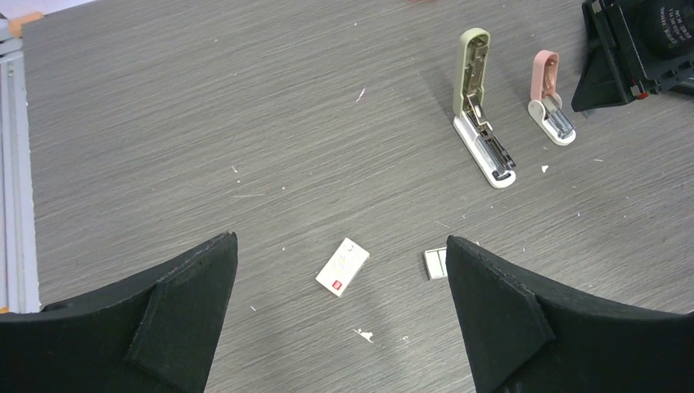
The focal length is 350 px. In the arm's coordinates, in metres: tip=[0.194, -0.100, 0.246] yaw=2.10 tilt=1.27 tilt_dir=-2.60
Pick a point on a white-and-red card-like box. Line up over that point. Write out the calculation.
White-and-red card-like box: pixel (340, 269)
Going straight down, the gripper lands at: (354, 303)
Gap right in the picture ≈ -0.012 m
Gap up in the picture ≈ 0.033 m
Picture right, in the arm's axes = (cos(yaw), sin(yaw)) = (cos(2.10), sin(2.10)) = (-0.505, 0.863)
Picture up, in the arm's axes = (-sin(yaw), cos(yaw)) = (-0.863, -0.505)
Move = gap right * picture right + gap up * picture up = -0.012 * (-0.505, 0.863) + 0.033 * (-0.863, -0.505) = (-0.022, -0.027) m
Goal = tip + move = (0.194, -0.100) + (-0.022, -0.027) = (0.172, -0.127) m
Length of the move = sqrt((-0.022)^2 + (-0.027)^2) = 0.035 m
Already lined up (within 0.02 m)? 0.035 >= 0.02, so no
